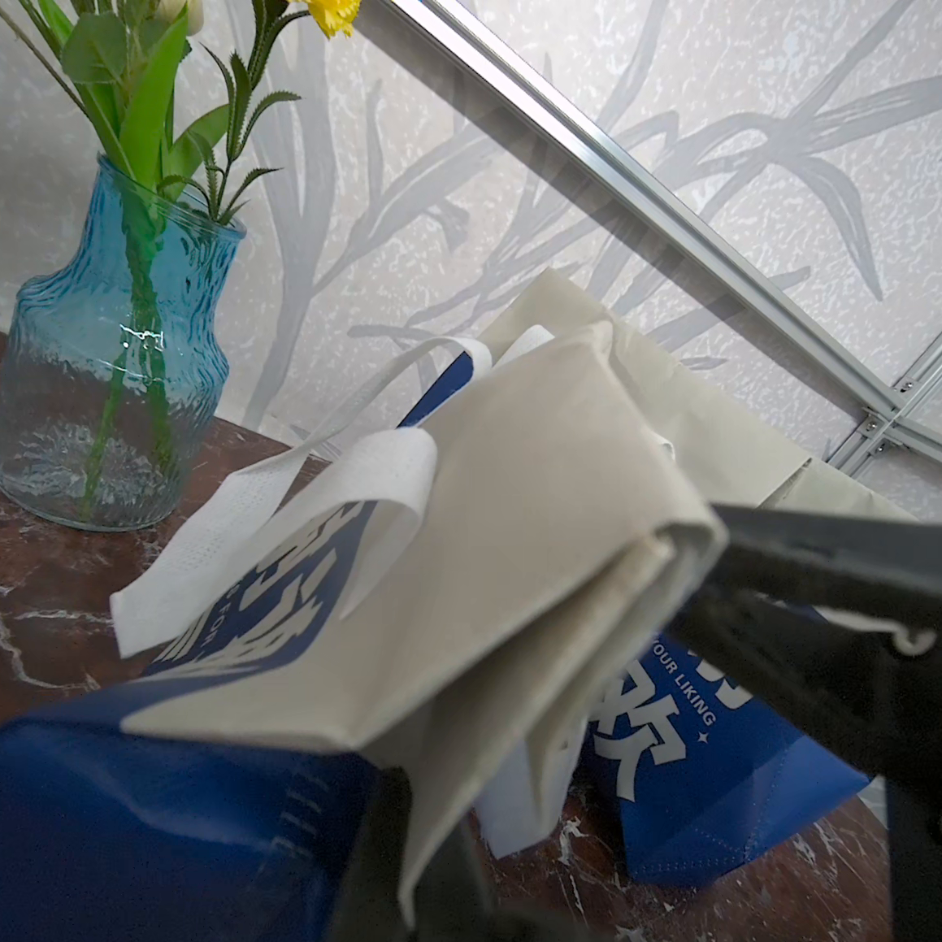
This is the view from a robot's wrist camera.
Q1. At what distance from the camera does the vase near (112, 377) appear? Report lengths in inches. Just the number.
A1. 12.4

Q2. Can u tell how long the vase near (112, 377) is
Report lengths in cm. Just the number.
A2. 19.5

